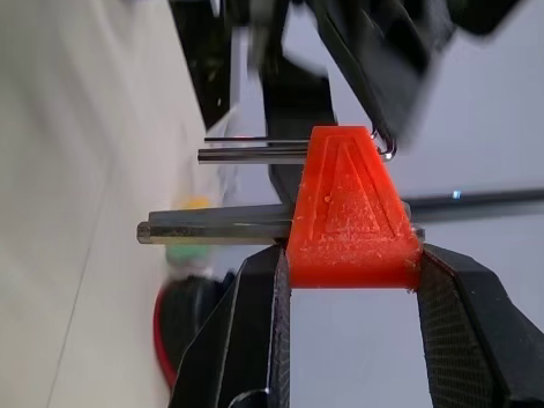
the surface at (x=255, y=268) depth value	0.081 m
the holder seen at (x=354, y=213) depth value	0.101 m
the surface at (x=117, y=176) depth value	0.394 m
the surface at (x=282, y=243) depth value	0.107 m
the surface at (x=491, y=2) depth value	0.155 m
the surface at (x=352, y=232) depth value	0.097 m
